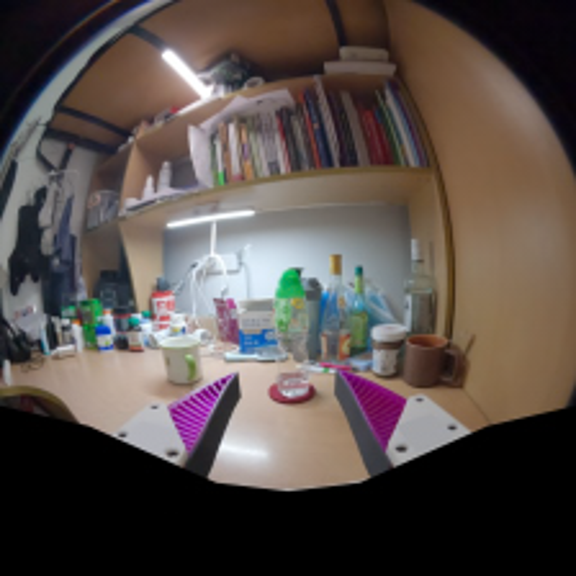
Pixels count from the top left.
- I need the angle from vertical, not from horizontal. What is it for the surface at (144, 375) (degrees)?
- 90°.
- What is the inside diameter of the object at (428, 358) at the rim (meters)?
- 0.089 m.
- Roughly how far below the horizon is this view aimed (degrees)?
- 3°.
